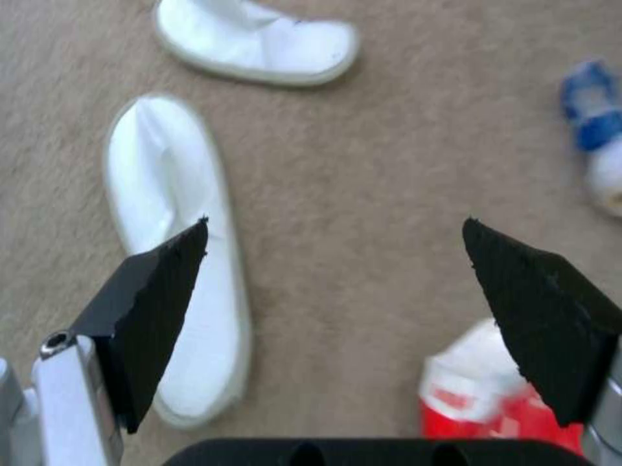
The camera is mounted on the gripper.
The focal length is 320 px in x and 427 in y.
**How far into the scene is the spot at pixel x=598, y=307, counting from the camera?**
About 7.4 cm

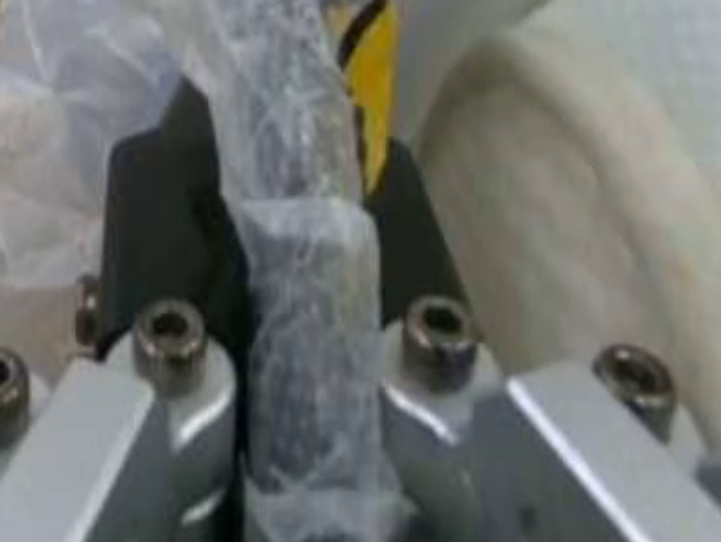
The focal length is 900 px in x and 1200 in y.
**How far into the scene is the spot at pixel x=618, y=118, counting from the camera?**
About 15.5 cm

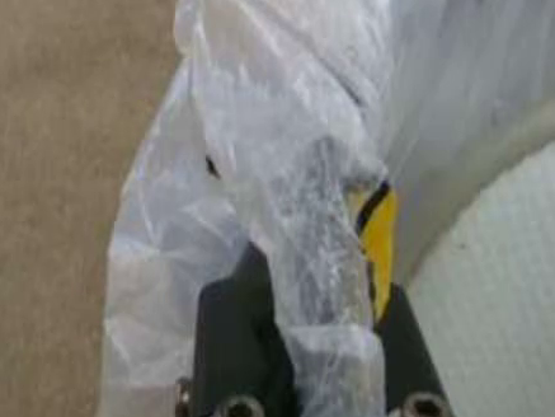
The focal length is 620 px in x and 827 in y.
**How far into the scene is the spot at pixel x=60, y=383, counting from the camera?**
About 40.6 cm

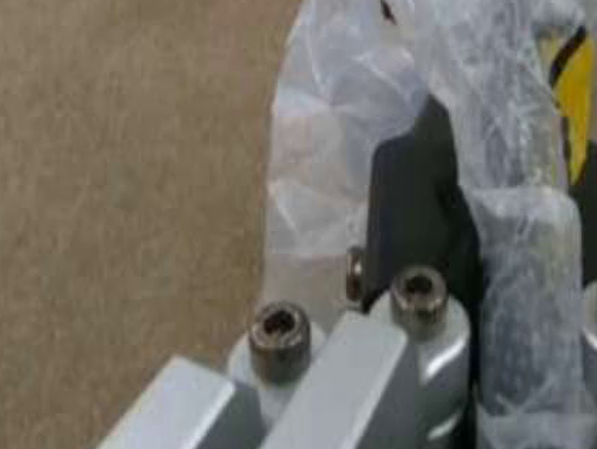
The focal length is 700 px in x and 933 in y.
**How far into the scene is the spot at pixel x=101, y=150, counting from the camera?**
About 48.5 cm

